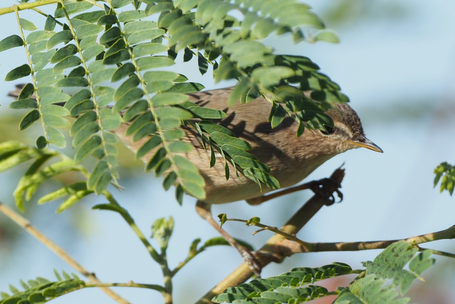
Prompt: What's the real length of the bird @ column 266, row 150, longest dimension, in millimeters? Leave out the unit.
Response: 110

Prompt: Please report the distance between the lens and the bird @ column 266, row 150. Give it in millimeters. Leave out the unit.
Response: 215

